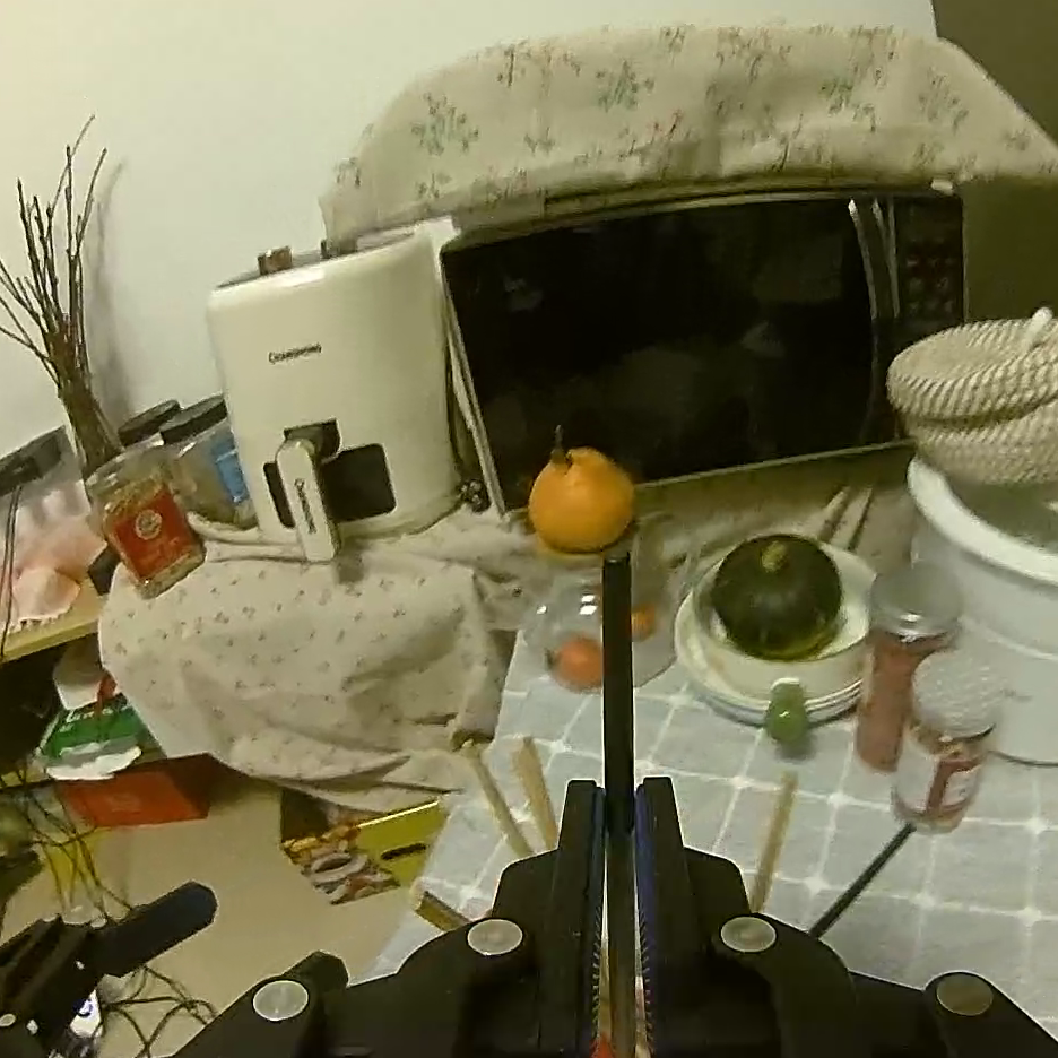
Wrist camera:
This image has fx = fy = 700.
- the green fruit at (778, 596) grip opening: 10 cm
